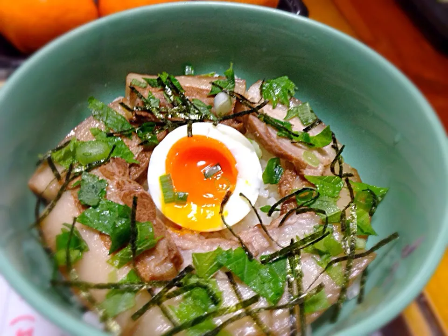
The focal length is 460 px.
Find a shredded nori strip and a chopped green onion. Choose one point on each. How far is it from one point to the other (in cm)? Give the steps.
Shredded nori strip: at (350, 260), depth ≈ 16.3 cm
Chopped green onion: at (92, 151), depth ≈ 17.6 cm
Gap across the image ≈ 10.2 cm
Depth gap = 17.6 - 16.3 = 1.3 cm
Straight-line distance = √(gap across the image² + depth gap²) = √(10.2² + 1.3²) = 10.3 cm
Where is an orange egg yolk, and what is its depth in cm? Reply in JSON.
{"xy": [196, 182], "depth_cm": 18.7}
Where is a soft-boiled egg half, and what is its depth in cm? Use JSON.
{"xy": [205, 175], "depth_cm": 18.9}
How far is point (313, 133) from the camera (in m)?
0.196
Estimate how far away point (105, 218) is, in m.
0.162
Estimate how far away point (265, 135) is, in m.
0.188
